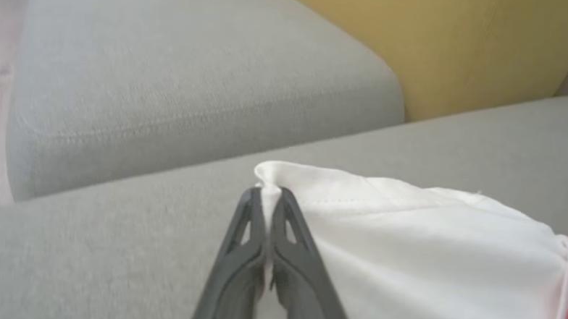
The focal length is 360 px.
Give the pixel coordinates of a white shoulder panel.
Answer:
[440, 254]

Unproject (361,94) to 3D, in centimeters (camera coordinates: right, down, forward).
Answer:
(11.1, -9.4, 52.0)

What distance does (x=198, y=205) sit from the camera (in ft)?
0.841

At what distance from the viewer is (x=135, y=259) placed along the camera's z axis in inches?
8.27

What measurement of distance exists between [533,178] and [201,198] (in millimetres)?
278

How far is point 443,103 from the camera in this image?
58.6 centimetres

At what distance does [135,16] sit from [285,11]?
0.266m

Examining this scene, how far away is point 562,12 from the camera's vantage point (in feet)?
1.712

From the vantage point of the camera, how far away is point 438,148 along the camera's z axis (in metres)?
0.342

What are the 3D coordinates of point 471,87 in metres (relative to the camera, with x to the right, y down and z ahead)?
(0.288, -0.112, 0.560)

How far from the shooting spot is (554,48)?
1.876 feet

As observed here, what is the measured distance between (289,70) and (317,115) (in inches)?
2.87

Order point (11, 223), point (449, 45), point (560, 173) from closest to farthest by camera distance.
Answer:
1. point (11, 223)
2. point (560, 173)
3. point (449, 45)

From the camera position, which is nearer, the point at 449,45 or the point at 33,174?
the point at 33,174

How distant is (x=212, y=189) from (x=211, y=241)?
2.31 inches

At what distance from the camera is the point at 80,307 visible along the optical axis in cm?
18.2

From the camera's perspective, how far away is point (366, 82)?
531mm

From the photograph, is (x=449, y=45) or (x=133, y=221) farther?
(x=449, y=45)
